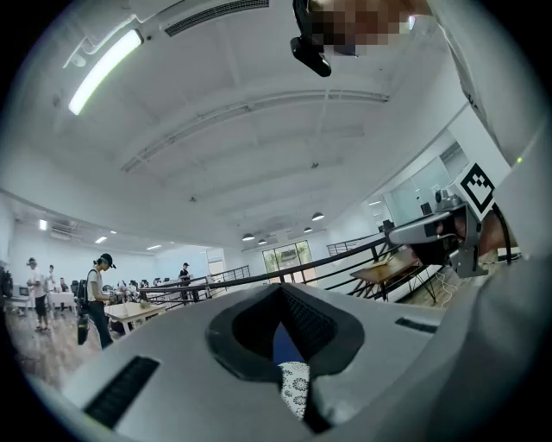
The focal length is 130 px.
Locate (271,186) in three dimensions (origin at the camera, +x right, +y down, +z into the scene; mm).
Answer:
(-246, -1246, 4675)

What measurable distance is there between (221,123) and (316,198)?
5.453 meters

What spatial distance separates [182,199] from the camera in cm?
373.5

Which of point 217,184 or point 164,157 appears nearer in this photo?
point 164,157

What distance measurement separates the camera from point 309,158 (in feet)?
11.898

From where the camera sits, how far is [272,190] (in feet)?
16.137

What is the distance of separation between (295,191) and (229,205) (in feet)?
9.176

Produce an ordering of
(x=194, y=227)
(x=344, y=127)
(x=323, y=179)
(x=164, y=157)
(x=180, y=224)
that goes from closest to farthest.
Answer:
1. (x=164, y=157)
2. (x=344, y=127)
3. (x=180, y=224)
4. (x=194, y=227)
5. (x=323, y=179)

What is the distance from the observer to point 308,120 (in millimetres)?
2342

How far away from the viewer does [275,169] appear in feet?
12.622

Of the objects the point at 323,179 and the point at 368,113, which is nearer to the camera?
the point at 368,113

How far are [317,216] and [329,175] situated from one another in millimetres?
1731

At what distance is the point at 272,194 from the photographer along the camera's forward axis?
528.3 centimetres

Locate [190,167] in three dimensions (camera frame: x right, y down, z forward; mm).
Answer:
(-2193, -1326, 2772)

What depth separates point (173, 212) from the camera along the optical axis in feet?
10.951

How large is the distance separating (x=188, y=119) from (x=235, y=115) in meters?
0.770

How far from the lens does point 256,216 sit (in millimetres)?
6498
